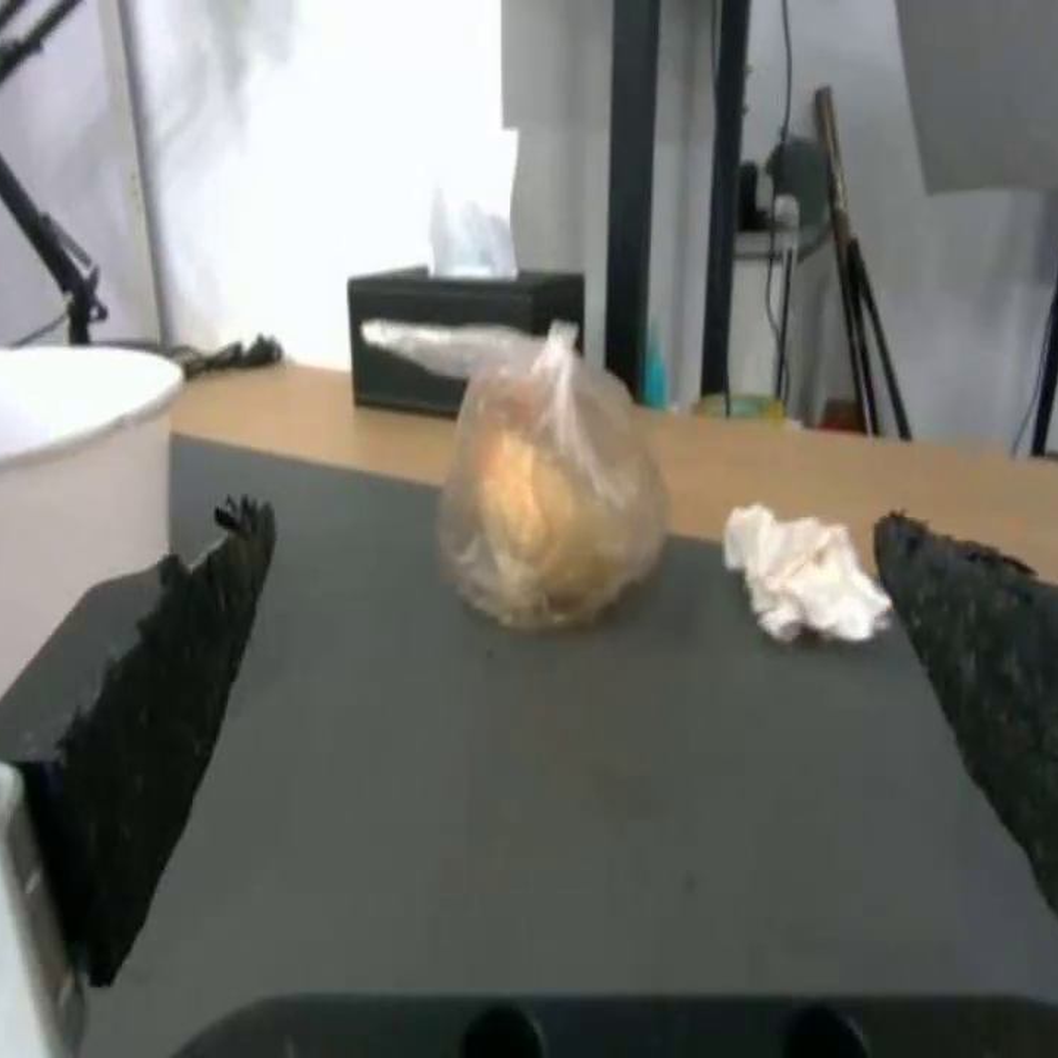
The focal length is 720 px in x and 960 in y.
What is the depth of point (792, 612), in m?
0.333
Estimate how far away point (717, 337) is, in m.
1.310
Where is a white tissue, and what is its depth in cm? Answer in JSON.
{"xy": [805, 582], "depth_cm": 34.0}
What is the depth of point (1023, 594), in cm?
9.1
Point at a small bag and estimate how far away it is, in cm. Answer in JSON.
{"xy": [551, 519], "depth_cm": 31.9}
